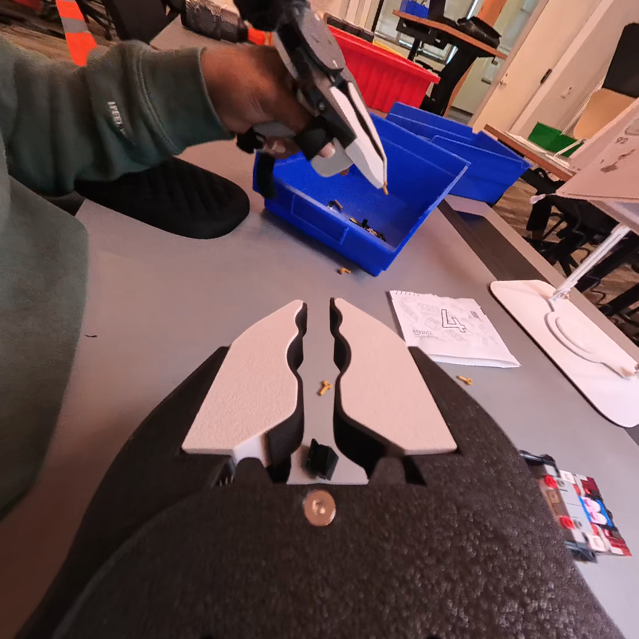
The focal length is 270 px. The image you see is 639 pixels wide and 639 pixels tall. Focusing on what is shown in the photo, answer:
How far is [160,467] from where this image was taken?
6.0cm

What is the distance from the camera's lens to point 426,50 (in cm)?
455.5

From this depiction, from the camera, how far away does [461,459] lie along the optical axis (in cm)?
6.1

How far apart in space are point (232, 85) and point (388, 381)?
0.978 ft

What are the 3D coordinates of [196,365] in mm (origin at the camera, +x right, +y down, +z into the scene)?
(-95, 36, 207)

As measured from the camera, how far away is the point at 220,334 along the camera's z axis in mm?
229

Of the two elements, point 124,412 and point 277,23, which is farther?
point 277,23

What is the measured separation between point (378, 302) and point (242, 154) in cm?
36.7

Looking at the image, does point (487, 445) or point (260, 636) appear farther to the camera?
point (487, 445)

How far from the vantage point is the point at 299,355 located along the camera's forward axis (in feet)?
0.358

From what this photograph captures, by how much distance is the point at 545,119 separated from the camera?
13.211 feet

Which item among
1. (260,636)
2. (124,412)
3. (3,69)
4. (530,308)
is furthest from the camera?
(530,308)

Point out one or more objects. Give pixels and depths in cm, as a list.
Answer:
- white paper sheet (449, 328): 30.7 cm
- bin (390, 256): 30.2 cm

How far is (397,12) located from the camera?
109.97 inches

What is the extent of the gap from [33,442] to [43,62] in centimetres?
32.3

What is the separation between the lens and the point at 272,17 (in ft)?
0.662

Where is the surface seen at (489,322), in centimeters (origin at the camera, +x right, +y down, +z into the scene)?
(21.9, 0.4, 34.5)

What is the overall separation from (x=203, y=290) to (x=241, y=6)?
0.226m
